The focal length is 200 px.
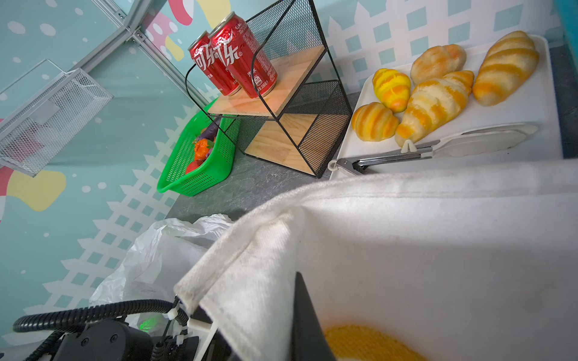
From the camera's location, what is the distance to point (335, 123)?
1.488 feet

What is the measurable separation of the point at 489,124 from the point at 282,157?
36.5 cm

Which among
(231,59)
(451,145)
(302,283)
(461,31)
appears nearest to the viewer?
(302,283)

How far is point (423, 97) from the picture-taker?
1.051ft

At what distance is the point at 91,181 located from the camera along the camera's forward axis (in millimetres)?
631

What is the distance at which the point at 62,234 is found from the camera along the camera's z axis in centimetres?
58.8

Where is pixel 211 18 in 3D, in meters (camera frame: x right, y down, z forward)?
(-0.197, -0.392, 0.549)

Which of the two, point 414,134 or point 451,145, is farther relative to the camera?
point 414,134

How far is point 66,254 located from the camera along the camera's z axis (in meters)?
0.594

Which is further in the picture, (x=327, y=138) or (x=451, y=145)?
(x=327, y=138)

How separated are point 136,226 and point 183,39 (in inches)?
24.40

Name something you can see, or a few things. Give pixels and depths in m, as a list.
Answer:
- white plastic bag (162, 250): 0.419 m

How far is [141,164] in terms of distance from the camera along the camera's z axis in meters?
0.726

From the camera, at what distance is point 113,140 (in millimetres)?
667

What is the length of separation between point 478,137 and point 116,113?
0.918 metres

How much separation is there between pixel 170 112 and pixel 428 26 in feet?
2.724

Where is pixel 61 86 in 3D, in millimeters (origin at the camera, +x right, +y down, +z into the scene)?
(-531, -192, 481)

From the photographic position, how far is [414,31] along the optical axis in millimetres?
388
